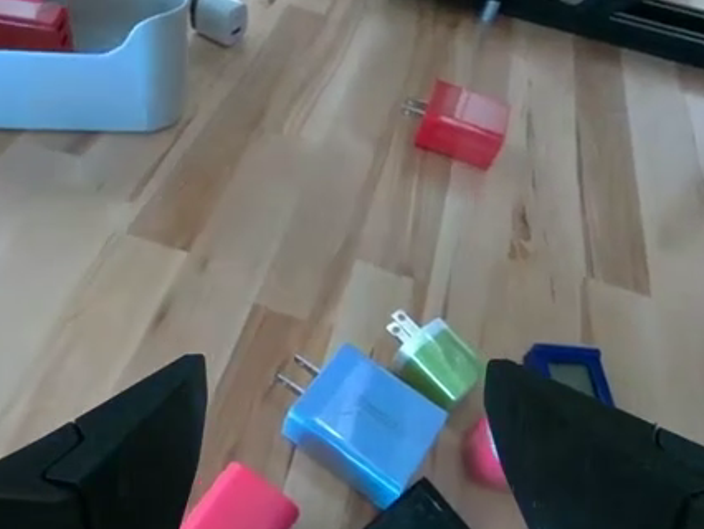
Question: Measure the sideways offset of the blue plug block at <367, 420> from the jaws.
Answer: 0.02 meters to the right

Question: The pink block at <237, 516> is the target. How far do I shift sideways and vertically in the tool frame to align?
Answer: 0.03 meters to the left, 0.08 meters down

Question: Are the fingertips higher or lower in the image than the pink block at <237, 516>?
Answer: higher

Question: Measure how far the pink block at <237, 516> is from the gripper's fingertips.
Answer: 0.10 meters

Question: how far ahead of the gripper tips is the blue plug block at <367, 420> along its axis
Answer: 0.10 meters

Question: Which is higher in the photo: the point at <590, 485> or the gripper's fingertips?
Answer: the gripper's fingertips

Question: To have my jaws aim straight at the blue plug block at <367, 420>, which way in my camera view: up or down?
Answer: down

